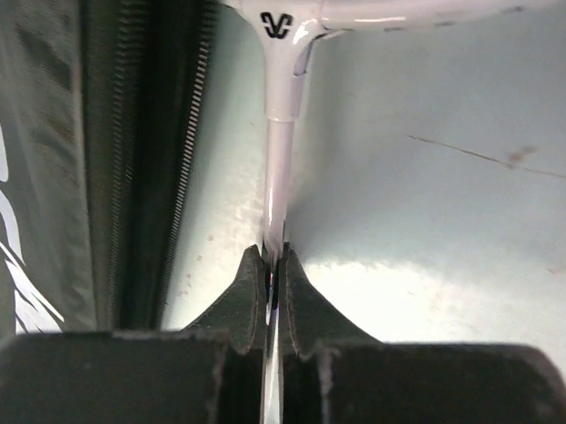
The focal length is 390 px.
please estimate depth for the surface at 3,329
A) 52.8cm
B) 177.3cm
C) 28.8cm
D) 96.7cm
C
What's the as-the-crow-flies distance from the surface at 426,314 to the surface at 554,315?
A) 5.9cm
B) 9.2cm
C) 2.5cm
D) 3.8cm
D
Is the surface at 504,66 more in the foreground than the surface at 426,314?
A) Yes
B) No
A
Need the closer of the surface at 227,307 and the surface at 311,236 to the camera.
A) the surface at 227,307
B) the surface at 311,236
A
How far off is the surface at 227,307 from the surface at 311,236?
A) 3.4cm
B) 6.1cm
B
